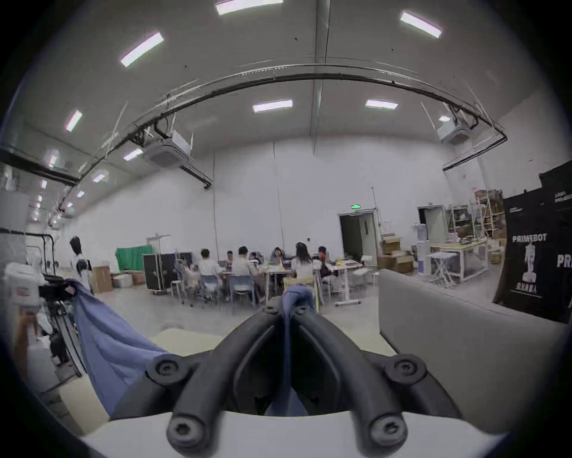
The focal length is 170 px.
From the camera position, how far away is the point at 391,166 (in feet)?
19.986

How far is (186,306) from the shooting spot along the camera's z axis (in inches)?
131.90

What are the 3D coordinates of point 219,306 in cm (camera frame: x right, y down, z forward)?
(-152.2, 176.8, 344.7)

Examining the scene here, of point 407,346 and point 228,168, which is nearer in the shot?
point 407,346

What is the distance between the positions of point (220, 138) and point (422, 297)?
23.918 ft

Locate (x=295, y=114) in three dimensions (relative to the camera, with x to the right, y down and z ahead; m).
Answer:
(0.321, -3.990, 5.065)

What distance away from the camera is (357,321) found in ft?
7.079

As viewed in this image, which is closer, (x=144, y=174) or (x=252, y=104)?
(x=252, y=104)

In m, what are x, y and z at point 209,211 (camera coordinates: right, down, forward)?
(-3.069, -0.729, 6.376)

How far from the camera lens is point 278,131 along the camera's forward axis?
5995mm

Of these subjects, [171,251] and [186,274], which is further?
[171,251]

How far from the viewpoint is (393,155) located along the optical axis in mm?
6120

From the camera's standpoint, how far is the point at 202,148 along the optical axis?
6.148 m

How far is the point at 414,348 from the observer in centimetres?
56.7

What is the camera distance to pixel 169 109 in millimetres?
2017

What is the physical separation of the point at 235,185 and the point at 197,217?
205.1 centimetres

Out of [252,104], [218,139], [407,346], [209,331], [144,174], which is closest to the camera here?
[407,346]

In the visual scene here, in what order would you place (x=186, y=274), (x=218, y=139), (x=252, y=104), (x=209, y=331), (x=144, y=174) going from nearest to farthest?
(x=209, y=331) < (x=186, y=274) < (x=252, y=104) < (x=218, y=139) < (x=144, y=174)

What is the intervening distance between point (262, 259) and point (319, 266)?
2.202 meters

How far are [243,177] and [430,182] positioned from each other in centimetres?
857.3

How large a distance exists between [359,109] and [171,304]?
8457 millimetres

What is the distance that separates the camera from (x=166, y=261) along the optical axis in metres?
4.625

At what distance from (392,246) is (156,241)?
32.509ft
